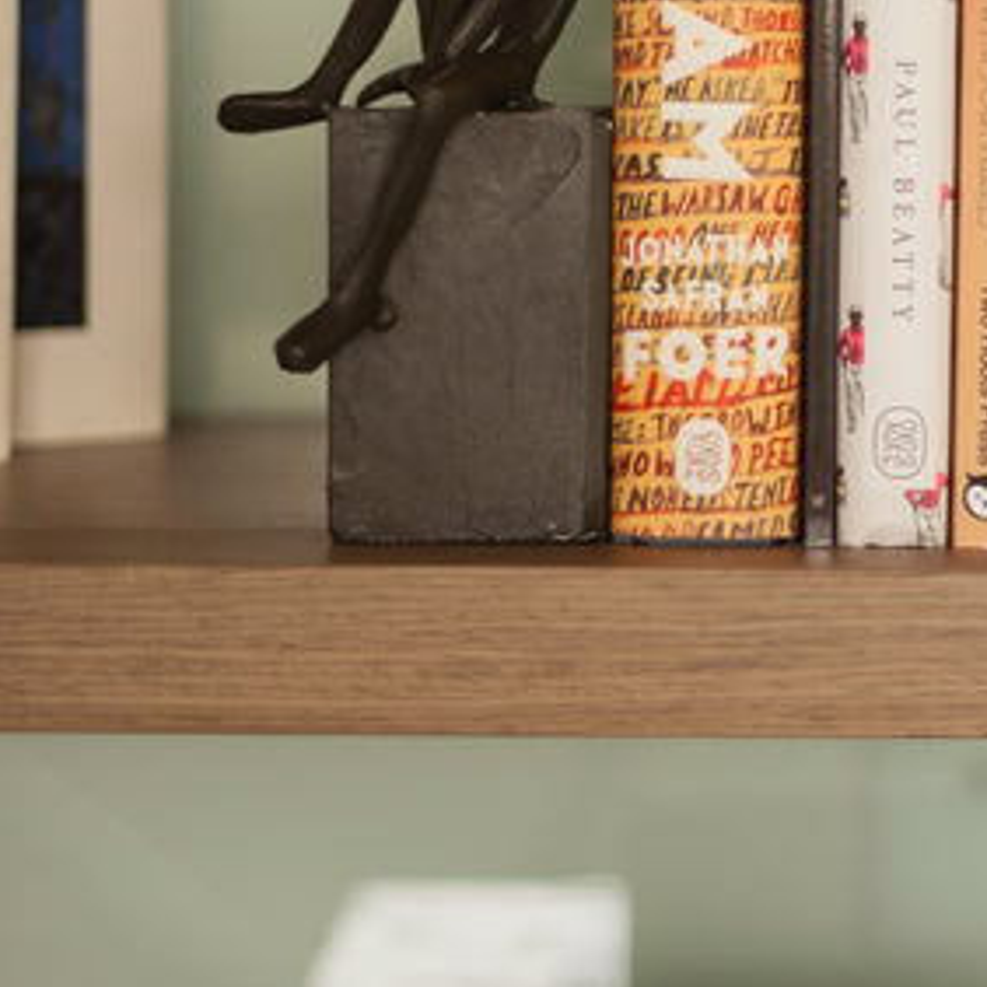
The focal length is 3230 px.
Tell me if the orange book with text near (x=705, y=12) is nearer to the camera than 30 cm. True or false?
False
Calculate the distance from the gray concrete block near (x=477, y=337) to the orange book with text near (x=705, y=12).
It's about 8.8 cm.
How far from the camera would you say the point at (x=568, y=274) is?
Roughly 71.3 cm.
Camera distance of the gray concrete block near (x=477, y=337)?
71.3 cm or so.
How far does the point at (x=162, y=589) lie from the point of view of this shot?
Approximately 68.7 cm.
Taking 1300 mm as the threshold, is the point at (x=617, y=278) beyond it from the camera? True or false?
False
